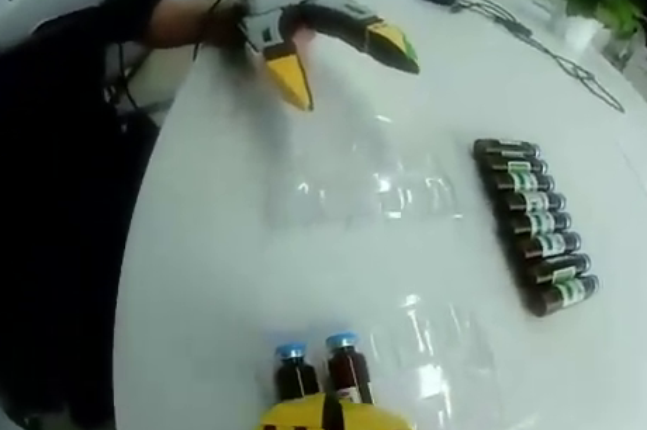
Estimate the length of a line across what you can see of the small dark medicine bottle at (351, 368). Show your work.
True size ≈ 1.5 cm
Endpoints: (330, 372), (366, 366)
Size in the image = √((366 - 330)² + (372 - 366)²) = 36 px
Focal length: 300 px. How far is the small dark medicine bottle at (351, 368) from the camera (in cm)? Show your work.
Depth = focal length × true size / size in the image = 300 × 1.5 / 36 = 12.5 cm
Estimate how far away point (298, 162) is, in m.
0.205
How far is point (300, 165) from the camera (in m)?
0.203
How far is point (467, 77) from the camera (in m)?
0.284
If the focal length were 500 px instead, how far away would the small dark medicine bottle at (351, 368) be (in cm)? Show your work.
Depth = focal length × true size / size in the image = 500 × 1.5 / 36 = 20.8 cm
